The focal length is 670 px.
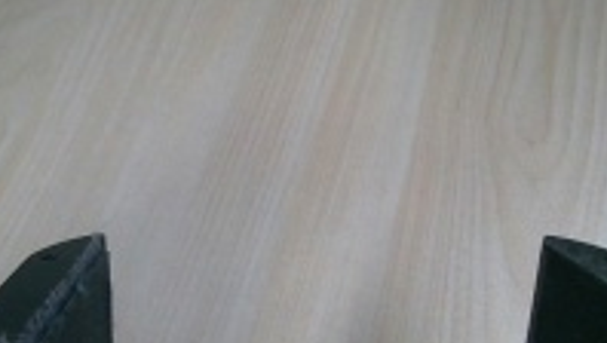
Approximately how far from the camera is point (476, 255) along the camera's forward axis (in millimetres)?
182

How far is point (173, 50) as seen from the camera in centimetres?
22.9

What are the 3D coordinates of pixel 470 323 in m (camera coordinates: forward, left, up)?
(0.170, -0.043, -0.039)

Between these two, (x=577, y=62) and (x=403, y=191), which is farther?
(x=577, y=62)

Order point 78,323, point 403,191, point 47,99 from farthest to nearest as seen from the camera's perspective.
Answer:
point 47,99
point 403,191
point 78,323

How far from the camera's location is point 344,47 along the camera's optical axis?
231 mm

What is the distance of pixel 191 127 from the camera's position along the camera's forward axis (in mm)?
209

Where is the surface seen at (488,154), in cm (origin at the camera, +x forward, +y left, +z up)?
(20.4, -5.5, 0.5)

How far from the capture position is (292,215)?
0.189 m

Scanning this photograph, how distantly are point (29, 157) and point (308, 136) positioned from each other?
8.6 cm

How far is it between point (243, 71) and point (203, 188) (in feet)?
0.159

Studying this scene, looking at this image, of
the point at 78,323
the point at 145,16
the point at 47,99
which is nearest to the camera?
the point at 78,323

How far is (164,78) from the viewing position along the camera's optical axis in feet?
0.726

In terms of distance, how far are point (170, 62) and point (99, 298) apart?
0.144 meters

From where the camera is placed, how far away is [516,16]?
0.241m

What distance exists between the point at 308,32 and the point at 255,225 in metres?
0.081

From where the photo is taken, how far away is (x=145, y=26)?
23.6 centimetres

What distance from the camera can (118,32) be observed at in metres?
0.235

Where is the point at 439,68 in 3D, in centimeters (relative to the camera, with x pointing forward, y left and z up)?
(22.5, -4.4, 3.3)

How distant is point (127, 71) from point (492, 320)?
139 millimetres

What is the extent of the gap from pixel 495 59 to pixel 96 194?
0.445 feet

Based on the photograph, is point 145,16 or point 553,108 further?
point 145,16
